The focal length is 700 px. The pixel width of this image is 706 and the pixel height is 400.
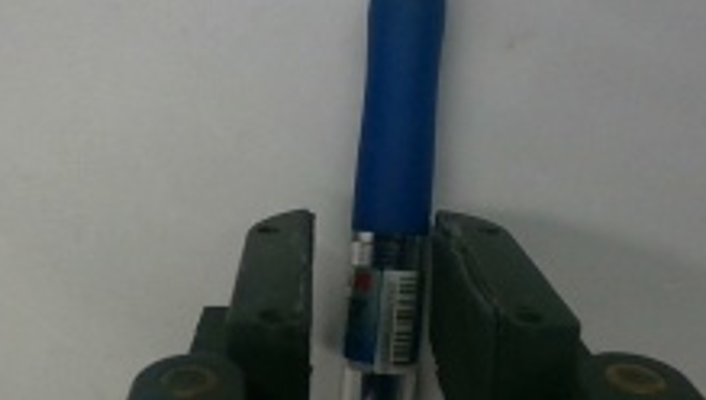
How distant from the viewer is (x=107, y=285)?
0.399 ft

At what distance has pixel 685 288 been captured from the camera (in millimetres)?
104

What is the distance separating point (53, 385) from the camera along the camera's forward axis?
12.3 cm

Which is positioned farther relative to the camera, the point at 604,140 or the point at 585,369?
the point at 604,140

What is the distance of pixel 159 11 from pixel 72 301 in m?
0.054

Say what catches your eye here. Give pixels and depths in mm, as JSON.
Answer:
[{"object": "blue pen", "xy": [388, 262], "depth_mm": 91}]

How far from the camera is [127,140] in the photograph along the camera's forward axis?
121 mm

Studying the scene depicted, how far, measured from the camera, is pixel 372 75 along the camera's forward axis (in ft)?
0.315

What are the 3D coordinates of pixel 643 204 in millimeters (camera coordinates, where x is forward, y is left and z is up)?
(106, -43, -1)

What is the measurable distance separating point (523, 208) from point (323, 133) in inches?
1.32

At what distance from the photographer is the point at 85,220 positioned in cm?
12.3

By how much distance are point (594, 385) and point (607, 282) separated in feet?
0.147

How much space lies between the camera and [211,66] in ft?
0.388

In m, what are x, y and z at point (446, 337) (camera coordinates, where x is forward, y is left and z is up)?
(0.083, -0.011, -0.016)

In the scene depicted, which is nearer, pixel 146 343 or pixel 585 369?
pixel 585 369

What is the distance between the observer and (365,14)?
11.3 centimetres

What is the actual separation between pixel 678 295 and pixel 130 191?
0.293ft

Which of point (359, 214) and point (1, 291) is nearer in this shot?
point (359, 214)
